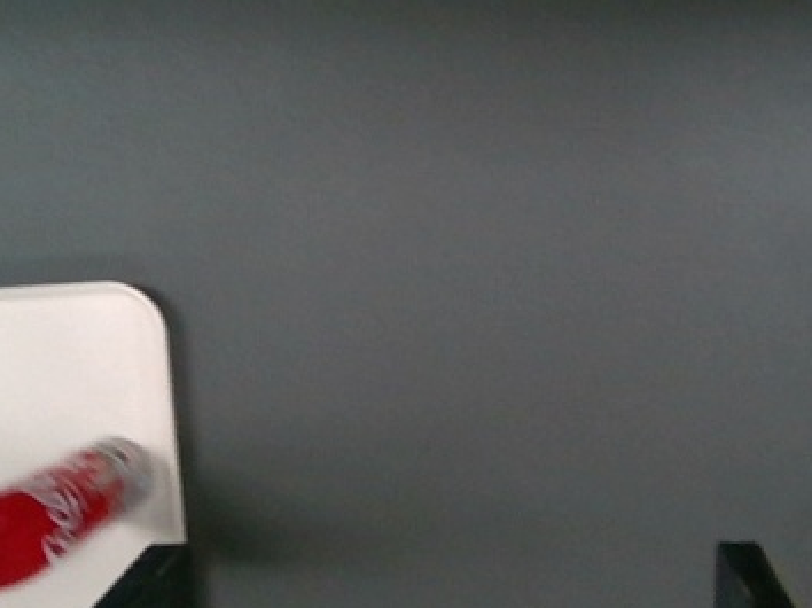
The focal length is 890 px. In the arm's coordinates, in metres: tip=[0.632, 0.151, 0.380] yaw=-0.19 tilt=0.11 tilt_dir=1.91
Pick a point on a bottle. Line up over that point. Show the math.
Bottle: at (28, 524)
Where the gripper would land: (526, 320)
Offset right in the picture: about -0.252 m
Offset up in the picture: about -0.089 m
Picture right, in the arm's axes = (cos(yaw), sin(yaw)) = (cos(-0.19), sin(-0.19)) = (0.982, -0.189)
Picture up, in the arm's axes = (-sin(yaw), cos(yaw)) = (0.189, 0.982)
Move = offset right * picture right + offset up * picture up = -0.252 * (0.982, -0.189) + (-0.089) * (0.189, 0.982) = (-0.264, -0.040) m
Target = tip + move = (0.632, 0.151) + (-0.264, -0.040) = (0.368, 0.111) m
Distance to move = sqrt((-0.264)^2 + (-0.040)^2) = 0.267 m
Already lined up (within 0.02 m)? 0.267 >= 0.02, so no
